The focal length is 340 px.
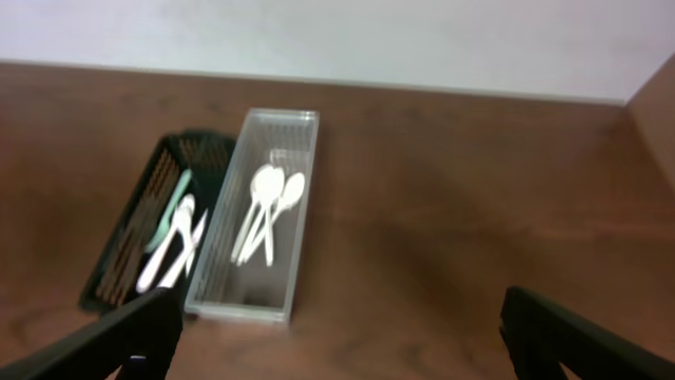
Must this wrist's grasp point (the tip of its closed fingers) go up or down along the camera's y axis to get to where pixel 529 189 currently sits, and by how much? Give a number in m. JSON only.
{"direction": "up", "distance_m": 0.033}

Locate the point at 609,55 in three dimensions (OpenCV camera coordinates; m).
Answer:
(0.521, -0.252, 0.643)

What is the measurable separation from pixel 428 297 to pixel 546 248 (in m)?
0.211

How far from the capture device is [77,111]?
723mm

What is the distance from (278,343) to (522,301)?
1.408 feet

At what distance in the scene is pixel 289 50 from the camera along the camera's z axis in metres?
0.716

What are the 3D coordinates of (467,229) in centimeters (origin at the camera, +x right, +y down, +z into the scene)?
(21.6, 6.6, 55.3)

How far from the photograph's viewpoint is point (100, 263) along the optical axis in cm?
43.1

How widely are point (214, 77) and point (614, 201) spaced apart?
83.0 cm

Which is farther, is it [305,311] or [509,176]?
[509,176]

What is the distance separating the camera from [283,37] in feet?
2.277

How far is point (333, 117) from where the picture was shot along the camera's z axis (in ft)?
2.313

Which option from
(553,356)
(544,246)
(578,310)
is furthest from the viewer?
(544,246)

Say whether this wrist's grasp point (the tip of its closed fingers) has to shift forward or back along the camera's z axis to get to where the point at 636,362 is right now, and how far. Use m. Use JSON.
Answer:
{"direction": "back", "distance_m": 0.039}

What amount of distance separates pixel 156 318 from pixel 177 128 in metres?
0.684

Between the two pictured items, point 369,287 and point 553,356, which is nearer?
point 553,356

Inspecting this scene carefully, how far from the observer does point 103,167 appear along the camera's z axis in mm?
633

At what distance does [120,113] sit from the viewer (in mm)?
718

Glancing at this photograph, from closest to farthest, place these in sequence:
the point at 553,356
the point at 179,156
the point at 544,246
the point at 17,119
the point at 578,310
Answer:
1. the point at 553,356
2. the point at 578,310
3. the point at 544,246
4. the point at 179,156
5. the point at 17,119

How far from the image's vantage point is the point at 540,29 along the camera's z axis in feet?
2.024

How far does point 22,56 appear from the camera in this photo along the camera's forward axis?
82.4 cm

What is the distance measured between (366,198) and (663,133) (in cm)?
56.7

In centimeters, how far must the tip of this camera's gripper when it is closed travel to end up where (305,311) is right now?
41.2

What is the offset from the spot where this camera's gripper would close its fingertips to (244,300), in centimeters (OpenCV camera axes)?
(-12.9, 12.5, 39.4)

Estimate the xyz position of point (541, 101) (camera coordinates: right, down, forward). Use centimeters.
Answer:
(44.6, -18.6, 73.1)
